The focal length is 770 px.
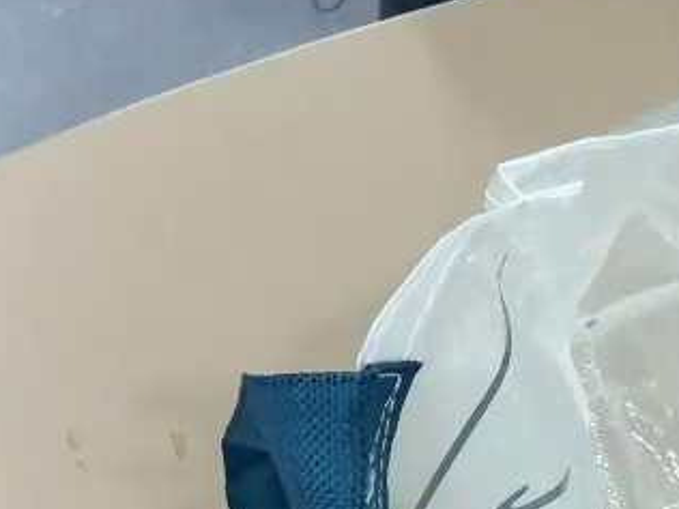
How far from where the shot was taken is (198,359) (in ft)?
1.282

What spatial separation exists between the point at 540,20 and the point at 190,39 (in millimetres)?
936

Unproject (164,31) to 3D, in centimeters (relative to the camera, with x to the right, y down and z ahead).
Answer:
(-30.0, -38.3, 126.8)

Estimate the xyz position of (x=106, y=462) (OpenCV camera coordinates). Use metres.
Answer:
(-0.123, 0.105, 0.381)

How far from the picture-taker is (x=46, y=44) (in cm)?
128.2

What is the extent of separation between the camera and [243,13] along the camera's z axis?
1265mm

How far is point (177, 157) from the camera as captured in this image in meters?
0.419

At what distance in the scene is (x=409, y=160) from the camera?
16.15 inches

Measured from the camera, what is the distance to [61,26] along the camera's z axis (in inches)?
50.73

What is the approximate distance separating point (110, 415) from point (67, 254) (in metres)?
0.092

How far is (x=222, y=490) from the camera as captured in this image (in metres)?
0.374

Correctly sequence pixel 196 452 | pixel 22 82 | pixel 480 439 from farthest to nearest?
pixel 22 82 > pixel 196 452 > pixel 480 439

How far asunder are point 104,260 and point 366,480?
0.322 m

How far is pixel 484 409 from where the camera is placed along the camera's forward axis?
15.7 centimetres

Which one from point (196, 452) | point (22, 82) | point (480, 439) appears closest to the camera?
point (480, 439)

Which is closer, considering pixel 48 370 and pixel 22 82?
pixel 48 370

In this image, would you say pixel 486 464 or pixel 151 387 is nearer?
pixel 486 464

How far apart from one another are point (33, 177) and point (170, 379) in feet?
0.477

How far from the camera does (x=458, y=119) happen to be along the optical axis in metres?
0.415

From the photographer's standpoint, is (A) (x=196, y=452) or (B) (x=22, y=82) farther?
(B) (x=22, y=82)

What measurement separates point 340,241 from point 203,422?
11.6cm

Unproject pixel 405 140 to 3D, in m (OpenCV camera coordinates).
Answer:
(0.034, -0.062, 0.413)
